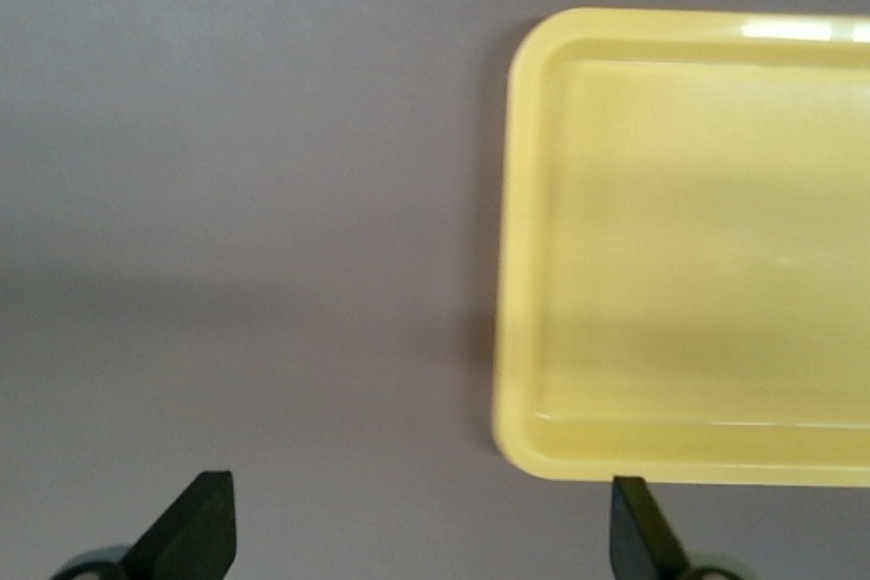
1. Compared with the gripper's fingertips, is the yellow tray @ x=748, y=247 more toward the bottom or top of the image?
top
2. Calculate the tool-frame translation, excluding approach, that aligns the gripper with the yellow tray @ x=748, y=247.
17.4 cm right; 4.0 cm up
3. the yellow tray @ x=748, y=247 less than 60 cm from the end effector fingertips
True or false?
true
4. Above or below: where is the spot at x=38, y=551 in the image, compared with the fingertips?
below
